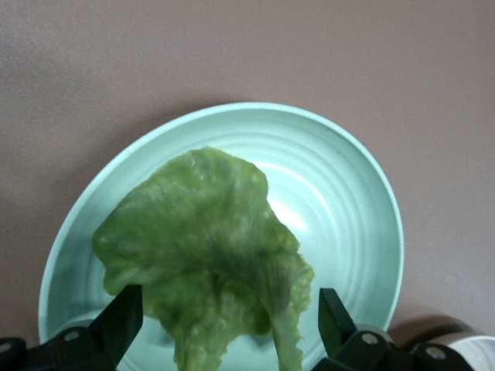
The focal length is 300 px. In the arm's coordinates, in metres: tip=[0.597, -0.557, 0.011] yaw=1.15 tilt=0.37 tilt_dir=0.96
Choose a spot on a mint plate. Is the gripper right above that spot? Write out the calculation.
Mint plate: at (348, 201)
Going straight down, the gripper lands at: (231, 302)
Gap right in the picture ≈ 0.081 m
Gap up in the picture ≈ 0.048 m
Picture right, in the arm's axes = (cos(yaw), sin(yaw)) = (cos(1.15), sin(1.15)) = (0.408, 0.913)
Picture up, in the arm's axes = (-sin(yaw), cos(yaw)) = (-0.913, 0.408)
Move = gap right * picture right + gap up * picture up = 0.081 * (0.408, 0.913) + 0.048 * (-0.913, 0.408) = (-0.011, 0.094) m
Target = tip + move = (0.597, -0.557) + (-0.011, 0.094) = (0.586, -0.463) m
Length of the move = sqrt((-0.011)^2 + 0.094^2) = 0.095 m
Lined up (within 0.02 m)? 0.095 >= 0.02, so no
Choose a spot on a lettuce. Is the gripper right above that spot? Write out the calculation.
Lettuce: at (201, 256)
Going straight down, the gripper lands at: (231, 302)
Gap right in the picture ≈ -0.016 m
Gap up in the picture ≈ 0.031 m
Picture right, in the arm's axes = (cos(yaw), sin(yaw)) = (cos(1.15), sin(1.15)) = (0.408, 0.913)
Picture up, in the arm's axes = (-sin(yaw), cos(yaw)) = (-0.913, 0.408)
Move = gap right * picture right + gap up * picture up = -0.016 * (0.408, 0.913) + 0.031 * (-0.913, 0.408) = (-0.035, -0.002) m
Target = tip + move = (0.597, -0.557) + (-0.035, -0.002) = (0.562, -0.559) m
Length of the move = sqrt((-0.035)^2 + (-0.002)^2) = 0.035 m
Lined up (within 0.02 m)? 0.035 >= 0.02, so no
